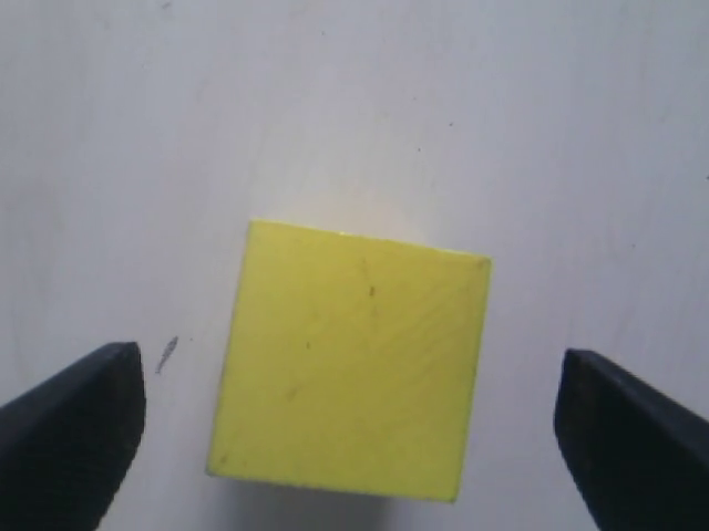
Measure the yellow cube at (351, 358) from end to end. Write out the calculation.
Physical size ≈ 5.7 cm
Endpoints: (331, 488), (371, 238)
Apparent size = √((371 − 331)² + (488 − 238)²) = 253 px
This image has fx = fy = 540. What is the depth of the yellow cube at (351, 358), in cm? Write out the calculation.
Distance = focal length × physical size / apparent size = 540 × 5.7 / 253 = 12.2 cm
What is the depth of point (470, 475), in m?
0.192
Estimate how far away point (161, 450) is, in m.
0.182
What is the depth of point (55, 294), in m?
0.179
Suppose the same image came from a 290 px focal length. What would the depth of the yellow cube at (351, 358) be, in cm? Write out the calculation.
Distance = focal length × physical size / apparent size = 290 × 5.7 / 253 = 6.5 cm
